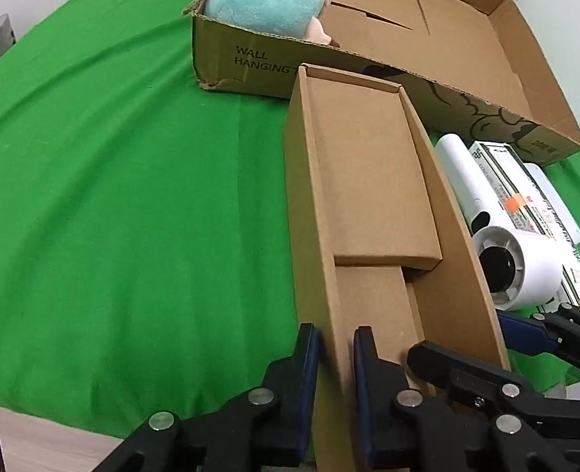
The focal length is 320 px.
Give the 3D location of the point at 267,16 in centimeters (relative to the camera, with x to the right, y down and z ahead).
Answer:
(-2.1, -15.6, 19.5)

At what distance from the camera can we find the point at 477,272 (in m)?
0.141

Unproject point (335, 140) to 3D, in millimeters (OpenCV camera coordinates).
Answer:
(25, -54, 178)

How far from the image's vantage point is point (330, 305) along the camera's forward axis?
0.391 ft

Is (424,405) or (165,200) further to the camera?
(165,200)

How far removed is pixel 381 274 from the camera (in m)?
0.161

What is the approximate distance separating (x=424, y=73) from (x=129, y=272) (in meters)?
0.357

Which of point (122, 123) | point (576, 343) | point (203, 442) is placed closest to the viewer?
point (203, 442)

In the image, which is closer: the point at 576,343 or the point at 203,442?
the point at 203,442

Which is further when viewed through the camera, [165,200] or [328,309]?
[165,200]

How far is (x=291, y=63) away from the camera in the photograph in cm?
22.5

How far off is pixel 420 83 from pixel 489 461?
0.862 feet

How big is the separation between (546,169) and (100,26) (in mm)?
619

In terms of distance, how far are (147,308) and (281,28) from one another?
203 millimetres

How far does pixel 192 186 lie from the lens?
20.4cm

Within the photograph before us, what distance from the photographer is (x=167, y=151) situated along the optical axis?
0.704 ft

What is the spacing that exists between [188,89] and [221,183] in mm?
110

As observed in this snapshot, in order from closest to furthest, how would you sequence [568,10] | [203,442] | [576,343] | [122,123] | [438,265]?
1. [203,442]
2. [576,343]
3. [438,265]
4. [122,123]
5. [568,10]

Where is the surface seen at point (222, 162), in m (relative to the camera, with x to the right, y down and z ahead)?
(-0.047, -0.050, 0.219)

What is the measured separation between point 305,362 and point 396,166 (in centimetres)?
13.0

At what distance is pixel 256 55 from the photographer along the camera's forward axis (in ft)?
0.710

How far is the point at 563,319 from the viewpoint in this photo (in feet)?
0.395

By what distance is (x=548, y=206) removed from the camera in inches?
8.96
